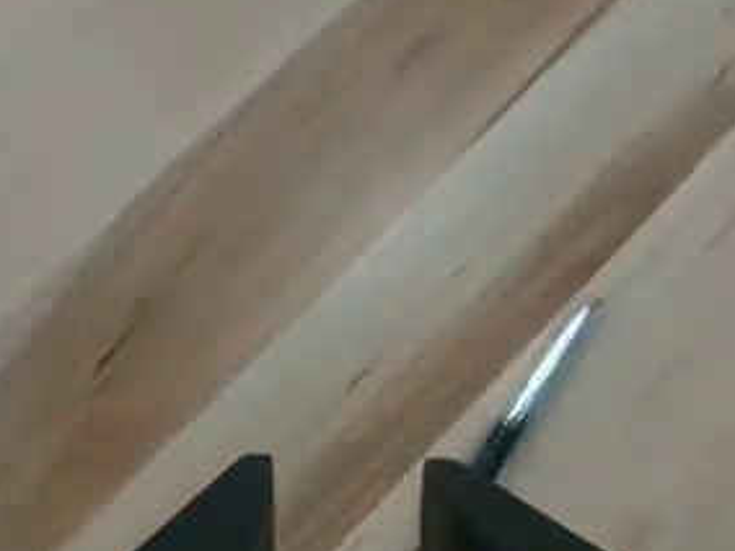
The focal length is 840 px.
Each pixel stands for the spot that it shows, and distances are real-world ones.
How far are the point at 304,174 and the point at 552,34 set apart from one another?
7.3 centimetres

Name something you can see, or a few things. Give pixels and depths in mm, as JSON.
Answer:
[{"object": "thin brush", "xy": [498, 443], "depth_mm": 199}]

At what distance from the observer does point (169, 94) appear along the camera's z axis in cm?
18.7

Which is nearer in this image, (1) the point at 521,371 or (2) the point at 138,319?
(2) the point at 138,319

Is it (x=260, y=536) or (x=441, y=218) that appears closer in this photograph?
(x=260, y=536)

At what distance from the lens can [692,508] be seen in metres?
0.213

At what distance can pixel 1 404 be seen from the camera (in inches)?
6.65

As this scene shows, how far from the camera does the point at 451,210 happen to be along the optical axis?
204 millimetres

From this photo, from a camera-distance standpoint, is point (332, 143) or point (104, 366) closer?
point (104, 366)

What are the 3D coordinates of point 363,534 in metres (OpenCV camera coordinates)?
(-0.001, 0.059, 0.188)

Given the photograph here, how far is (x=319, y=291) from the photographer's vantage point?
0.630 ft

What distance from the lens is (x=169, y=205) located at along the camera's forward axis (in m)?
0.184

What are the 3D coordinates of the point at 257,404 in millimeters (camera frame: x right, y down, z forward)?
(-25, 29, 185)

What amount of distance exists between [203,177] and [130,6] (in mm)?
41

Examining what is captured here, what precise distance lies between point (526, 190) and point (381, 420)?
0.217ft

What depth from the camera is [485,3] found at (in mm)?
212

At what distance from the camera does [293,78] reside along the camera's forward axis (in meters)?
0.196
